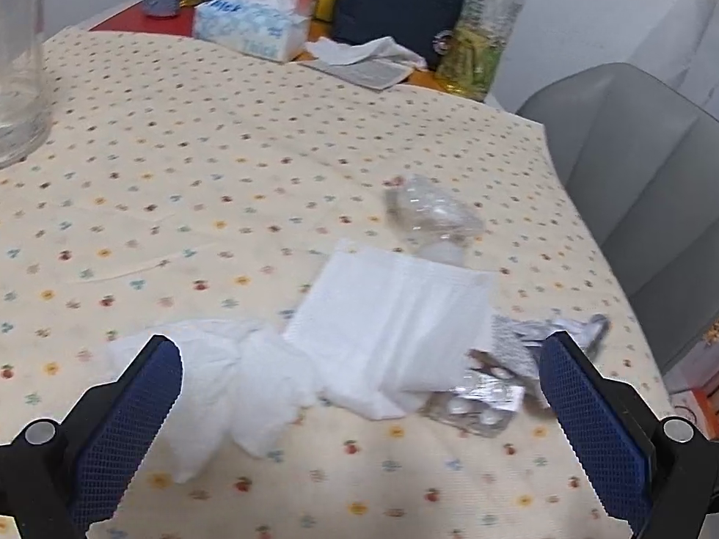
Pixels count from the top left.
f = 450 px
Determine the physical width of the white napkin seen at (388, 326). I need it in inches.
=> 3.5 inches
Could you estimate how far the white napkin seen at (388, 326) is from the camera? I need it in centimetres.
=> 22.0 centimetres
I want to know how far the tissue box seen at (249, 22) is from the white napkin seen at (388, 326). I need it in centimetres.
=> 45.2 centimetres
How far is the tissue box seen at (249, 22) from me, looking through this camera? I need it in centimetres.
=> 52.5 centimetres
